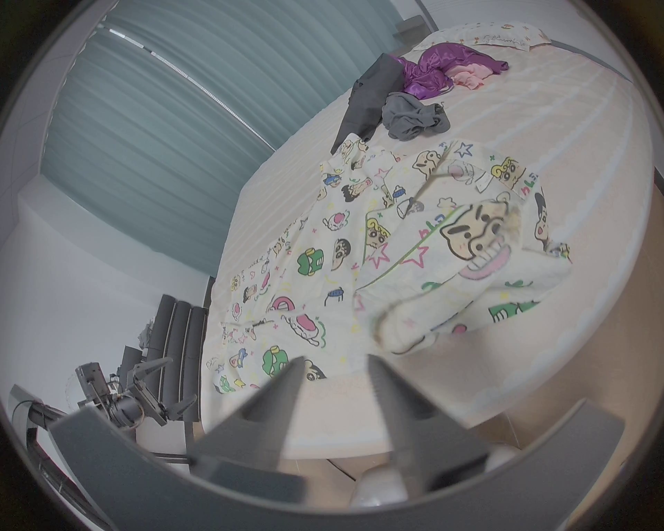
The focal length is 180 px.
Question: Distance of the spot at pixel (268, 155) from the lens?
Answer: 129.3 cm.

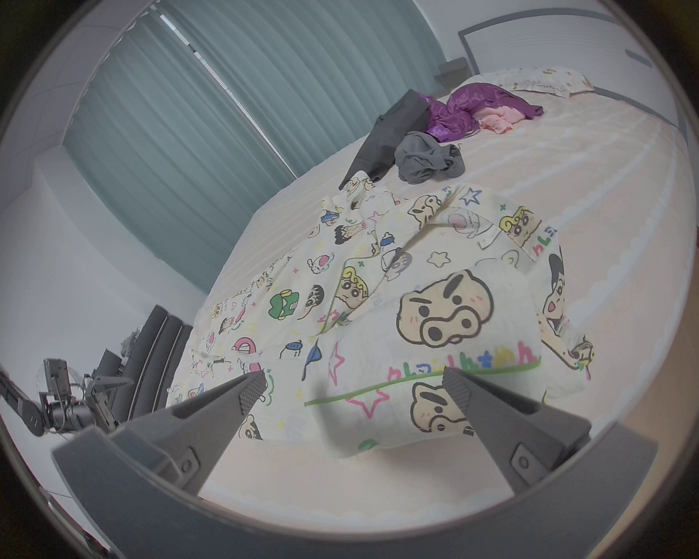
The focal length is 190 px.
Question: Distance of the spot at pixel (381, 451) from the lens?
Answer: 9.8 cm.

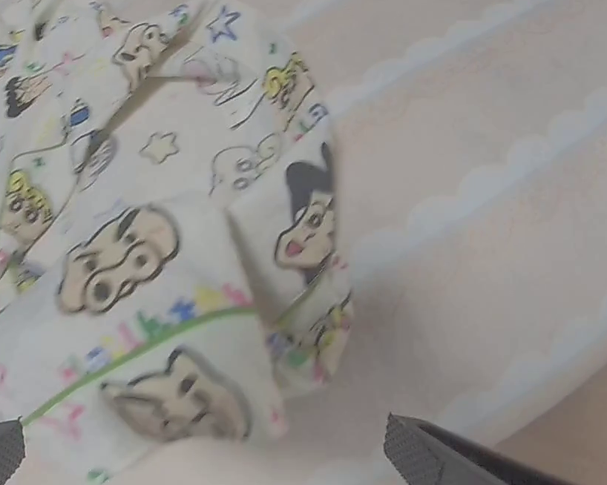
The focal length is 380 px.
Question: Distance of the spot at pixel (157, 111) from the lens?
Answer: 21.6 cm.

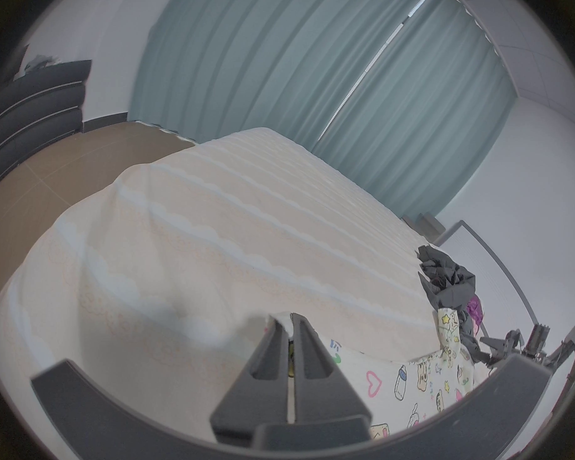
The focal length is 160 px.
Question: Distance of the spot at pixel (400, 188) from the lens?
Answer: 130.3 cm.

